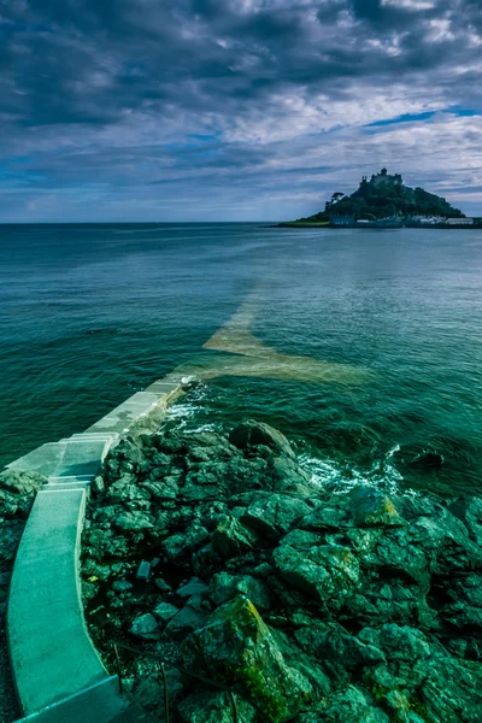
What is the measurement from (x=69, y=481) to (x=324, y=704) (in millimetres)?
13648

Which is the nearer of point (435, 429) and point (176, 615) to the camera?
point (176, 615)

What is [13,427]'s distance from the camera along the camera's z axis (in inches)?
1042

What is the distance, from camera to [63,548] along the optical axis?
47.2 ft

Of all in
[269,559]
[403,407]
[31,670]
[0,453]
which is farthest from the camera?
[403,407]

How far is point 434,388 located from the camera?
3291 centimetres

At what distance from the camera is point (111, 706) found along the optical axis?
9367 mm

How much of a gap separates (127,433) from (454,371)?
89.5 ft

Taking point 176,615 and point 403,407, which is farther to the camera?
point 403,407

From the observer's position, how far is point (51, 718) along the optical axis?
918 cm

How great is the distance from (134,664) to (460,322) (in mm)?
52420

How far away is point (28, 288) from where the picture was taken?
7519 centimetres

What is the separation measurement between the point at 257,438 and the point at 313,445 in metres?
4.13

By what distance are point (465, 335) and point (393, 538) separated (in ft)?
131

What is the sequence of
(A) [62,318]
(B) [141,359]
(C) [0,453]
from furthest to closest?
(A) [62,318] > (B) [141,359] > (C) [0,453]

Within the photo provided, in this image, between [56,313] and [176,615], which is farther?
[56,313]

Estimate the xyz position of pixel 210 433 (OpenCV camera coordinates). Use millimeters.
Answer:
(-1665, 3885, 23281)

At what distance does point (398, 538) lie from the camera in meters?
13.4

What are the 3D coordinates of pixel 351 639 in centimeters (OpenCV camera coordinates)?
(259, 654, 1011)

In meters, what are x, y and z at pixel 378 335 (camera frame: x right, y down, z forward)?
(15.06, -2.83, 46.91)

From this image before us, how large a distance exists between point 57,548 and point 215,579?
5797 mm

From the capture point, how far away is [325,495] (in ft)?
56.6

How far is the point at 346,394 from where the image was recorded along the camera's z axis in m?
31.7
